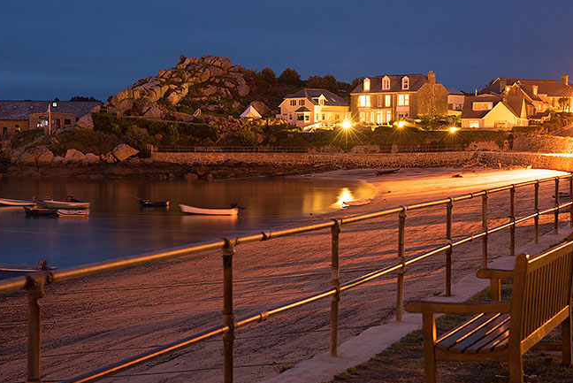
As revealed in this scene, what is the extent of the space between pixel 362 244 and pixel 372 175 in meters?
52.2

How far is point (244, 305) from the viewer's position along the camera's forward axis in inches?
490

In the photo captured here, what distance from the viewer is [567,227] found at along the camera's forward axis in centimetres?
1570

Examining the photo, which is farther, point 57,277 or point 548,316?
point 548,316

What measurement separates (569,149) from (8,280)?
6769 centimetres

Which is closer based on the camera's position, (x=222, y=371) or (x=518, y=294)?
(x=518, y=294)

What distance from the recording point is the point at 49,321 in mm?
13938

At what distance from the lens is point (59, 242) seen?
32.6 metres

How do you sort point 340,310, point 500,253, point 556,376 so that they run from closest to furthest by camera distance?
point 556,376 < point 340,310 < point 500,253

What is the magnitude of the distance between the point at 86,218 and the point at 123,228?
568 cm

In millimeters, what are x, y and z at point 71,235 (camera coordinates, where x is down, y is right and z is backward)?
(2141, -10405, -34827)

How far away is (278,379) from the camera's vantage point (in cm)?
564

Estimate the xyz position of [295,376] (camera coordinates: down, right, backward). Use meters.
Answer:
(1.47, 0.07, -5.71)

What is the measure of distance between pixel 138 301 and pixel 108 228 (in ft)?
73.7

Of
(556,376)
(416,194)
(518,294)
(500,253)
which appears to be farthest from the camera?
(416,194)

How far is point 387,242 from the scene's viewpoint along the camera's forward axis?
814 inches

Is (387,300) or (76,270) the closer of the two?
(76,270)

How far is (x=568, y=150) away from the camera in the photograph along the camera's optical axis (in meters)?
65.6

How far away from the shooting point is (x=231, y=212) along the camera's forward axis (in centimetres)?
4180

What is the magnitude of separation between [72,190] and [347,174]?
28889mm

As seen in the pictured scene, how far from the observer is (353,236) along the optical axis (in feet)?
74.5

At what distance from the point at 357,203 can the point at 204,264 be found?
909 inches

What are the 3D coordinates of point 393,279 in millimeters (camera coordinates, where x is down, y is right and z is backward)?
(1540, 1888, -12633)
